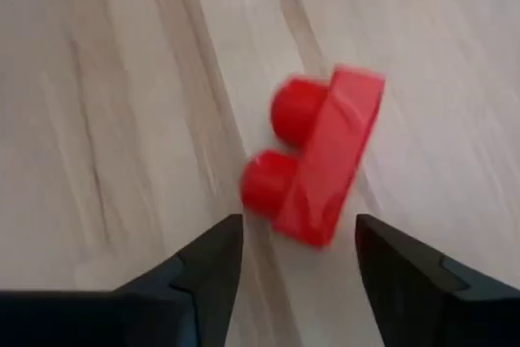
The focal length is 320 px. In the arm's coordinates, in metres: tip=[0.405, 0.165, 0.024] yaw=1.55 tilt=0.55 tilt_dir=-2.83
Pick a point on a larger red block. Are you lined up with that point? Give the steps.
Larger red block: at (294, 185)
Where the gripper would land: (300, 226)
Offset right in the picture ~ -0.001 m
Offset up in the picture ~ 0.013 m
Picture right, in the arm's axes = (cos(yaw), sin(yaw)) = (cos(1.55), sin(1.55)) = (0.021, 1.000)
Picture up, in the arm's axes = (-sin(yaw), cos(yaw)) = (-1.000, 0.021)
Move = offset right * picture right + offset up * picture up = -0.001 * (0.021, 1.000) + 0.013 * (-1.000, 0.021) = (-0.013, -0.001) m
Target = tip + move = (0.405, 0.165) + (-0.013, -0.001) = (0.392, 0.164) m
Distance to move = sqrt((-0.013)**2 + (-0.001)**2) = 0.013 m
Lined up (within 0.02 m)? 0.013 < 0.02, so yes
